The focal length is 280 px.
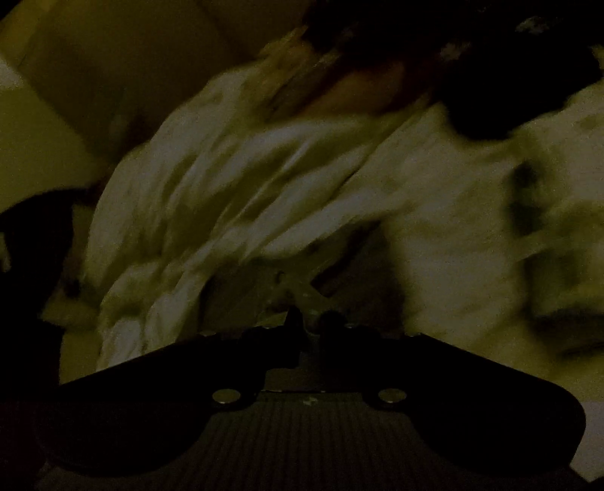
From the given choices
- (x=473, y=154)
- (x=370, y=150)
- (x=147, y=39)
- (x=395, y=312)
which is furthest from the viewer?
(x=147, y=39)

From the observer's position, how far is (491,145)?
347mm

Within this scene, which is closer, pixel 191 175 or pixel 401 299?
pixel 401 299

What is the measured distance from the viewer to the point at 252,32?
46.85 inches

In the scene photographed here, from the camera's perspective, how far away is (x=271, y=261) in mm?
420

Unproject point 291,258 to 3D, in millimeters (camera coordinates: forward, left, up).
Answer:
(398, 25, -10)

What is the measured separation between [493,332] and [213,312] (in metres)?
0.40

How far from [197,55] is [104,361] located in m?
1.53

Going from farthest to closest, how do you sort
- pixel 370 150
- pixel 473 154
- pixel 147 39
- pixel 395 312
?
pixel 147 39 → pixel 370 150 → pixel 473 154 → pixel 395 312

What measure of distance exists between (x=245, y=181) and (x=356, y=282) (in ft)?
0.86

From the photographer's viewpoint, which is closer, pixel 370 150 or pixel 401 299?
pixel 401 299

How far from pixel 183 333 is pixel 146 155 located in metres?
0.42

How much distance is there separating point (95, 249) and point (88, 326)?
0.42m

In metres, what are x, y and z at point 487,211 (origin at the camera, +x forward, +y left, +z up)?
(0.320, -0.239, 0.053)

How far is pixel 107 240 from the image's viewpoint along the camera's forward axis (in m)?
0.57

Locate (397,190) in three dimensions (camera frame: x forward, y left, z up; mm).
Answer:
(396, -131, 90)

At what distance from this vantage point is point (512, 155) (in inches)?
12.69

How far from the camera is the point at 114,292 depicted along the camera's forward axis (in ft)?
1.83

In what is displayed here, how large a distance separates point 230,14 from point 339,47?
1237 millimetres

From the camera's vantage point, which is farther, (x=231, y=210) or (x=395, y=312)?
(x=231, y=210)

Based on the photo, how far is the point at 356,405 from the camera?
53mm

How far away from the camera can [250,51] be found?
1.27 m

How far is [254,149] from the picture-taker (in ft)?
1.48
